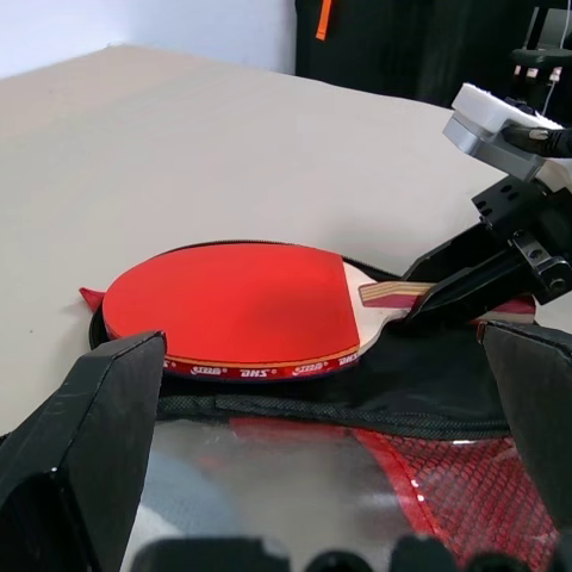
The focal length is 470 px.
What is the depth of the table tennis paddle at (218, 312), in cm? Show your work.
Physical size ≈ 15.5 cm
Edges: (103, 312), (406, 312)
Apparent size = 406 - 103 = 303 px
Depth = focal length · physical size / apparent size = 470 · 15.5 / 303 = 24.0 cm
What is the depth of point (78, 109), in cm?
52.9
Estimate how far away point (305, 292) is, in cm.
25.4
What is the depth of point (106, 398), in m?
0.07
